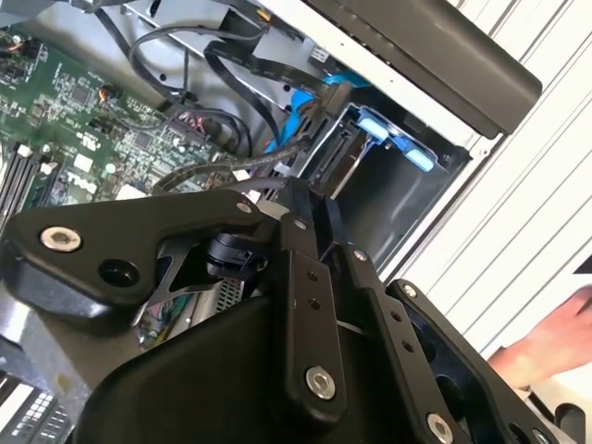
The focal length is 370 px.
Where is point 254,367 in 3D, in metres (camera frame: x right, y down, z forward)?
(-0.008, 0.029, 0.071)

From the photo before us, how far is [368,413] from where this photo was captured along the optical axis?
0.237ft

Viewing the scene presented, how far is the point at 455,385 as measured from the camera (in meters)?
0.096

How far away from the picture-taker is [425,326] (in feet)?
0.353

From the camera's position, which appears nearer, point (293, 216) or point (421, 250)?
point (293, 216)

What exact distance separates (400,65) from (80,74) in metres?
0.265

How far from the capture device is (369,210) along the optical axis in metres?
0.270

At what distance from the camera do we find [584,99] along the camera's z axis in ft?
1.085

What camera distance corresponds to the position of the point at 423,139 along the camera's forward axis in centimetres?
19.5

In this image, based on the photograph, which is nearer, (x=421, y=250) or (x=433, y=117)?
(x=433, y=117)

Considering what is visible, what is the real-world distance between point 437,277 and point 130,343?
0.384 meters

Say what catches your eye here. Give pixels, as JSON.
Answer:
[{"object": "blue wire", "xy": [288, 129]}]

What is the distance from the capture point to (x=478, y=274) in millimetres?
402

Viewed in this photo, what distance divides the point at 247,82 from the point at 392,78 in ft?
0.331

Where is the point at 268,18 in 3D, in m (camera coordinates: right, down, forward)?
(-0.014, -0.113, 0.203)

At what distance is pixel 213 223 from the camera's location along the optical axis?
0.102 meters

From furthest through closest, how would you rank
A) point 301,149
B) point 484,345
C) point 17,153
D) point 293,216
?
point 484,345
point 17,153
point 301,149
point 293,216

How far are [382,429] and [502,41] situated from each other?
13.84 inches
